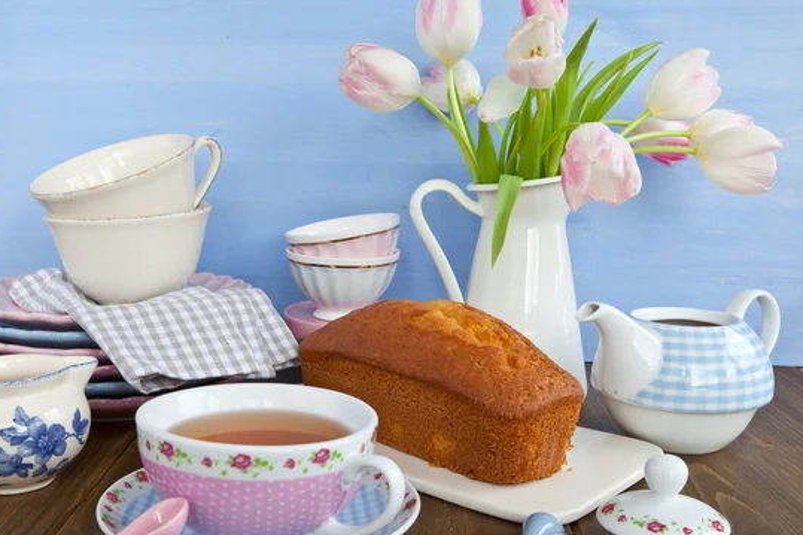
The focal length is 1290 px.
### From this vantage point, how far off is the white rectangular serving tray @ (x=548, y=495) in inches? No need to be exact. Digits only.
30

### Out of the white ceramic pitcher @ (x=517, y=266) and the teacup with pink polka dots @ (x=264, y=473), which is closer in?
teacup with pink polka dots

